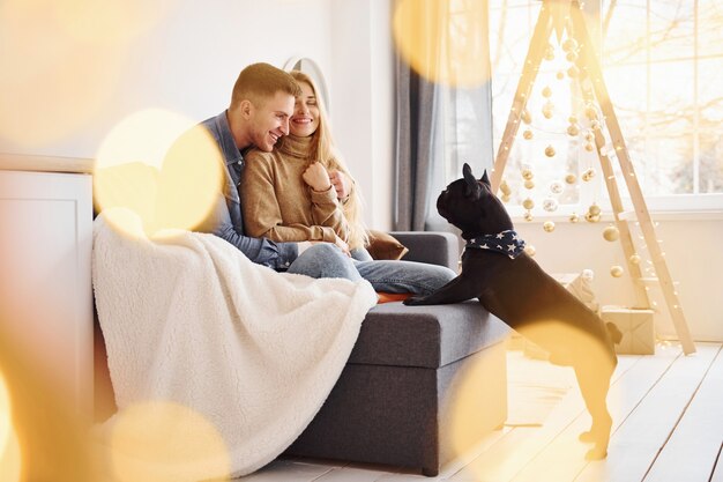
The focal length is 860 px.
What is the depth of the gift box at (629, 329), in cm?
387.3
